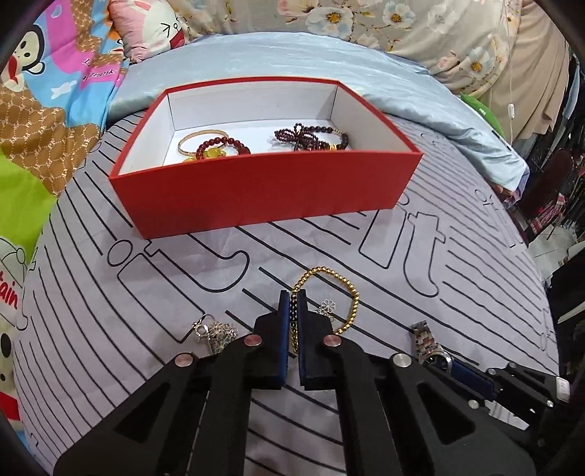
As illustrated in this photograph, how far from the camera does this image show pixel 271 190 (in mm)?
146

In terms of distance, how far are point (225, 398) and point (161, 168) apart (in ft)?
0.382

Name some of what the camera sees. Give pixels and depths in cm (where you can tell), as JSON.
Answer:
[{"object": "dark bead bracelet", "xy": [311, 136]}, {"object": "silver earring", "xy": [216, 331], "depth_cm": 12.4}, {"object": "blue satin pillow", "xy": [256, 59], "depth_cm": 39.8}, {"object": "red box", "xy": [263, 190], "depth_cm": 14.5}, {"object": "red bead bracelet", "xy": [223, 145]}, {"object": "gold bangle", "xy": [194, 141]}]

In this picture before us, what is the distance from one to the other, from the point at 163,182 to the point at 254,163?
0.185 ft

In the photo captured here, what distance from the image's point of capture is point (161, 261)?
0.474ft

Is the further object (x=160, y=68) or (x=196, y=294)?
(x=160, y=68)

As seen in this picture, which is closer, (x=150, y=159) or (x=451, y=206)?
(x=150, y=159)

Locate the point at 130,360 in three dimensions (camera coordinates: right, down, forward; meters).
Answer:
(-0.105, 0.079, 0.102)

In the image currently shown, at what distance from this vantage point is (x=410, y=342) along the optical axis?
0.131 metres

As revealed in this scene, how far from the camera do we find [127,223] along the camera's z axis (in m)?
0.158

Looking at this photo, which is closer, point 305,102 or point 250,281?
point 250,281

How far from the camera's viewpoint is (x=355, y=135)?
240 mm

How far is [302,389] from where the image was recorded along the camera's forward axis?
0.111 meters

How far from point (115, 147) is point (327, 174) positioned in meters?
0.291

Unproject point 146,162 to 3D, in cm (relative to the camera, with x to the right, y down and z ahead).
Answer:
(-12.9, -6.7, 16.0)

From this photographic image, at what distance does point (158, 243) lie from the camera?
152 mm

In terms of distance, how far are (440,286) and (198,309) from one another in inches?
7.41

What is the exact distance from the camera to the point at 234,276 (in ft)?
0.482
